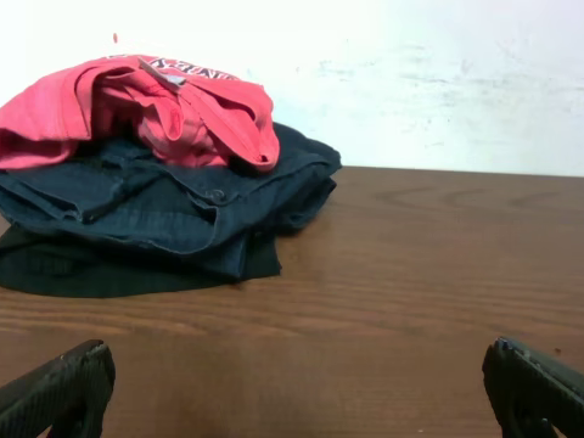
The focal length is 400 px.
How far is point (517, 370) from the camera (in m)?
0.082
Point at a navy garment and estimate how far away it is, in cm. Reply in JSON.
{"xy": [112, 196], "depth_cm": 29.6}
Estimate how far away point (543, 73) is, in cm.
57.2
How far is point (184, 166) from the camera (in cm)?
33.1
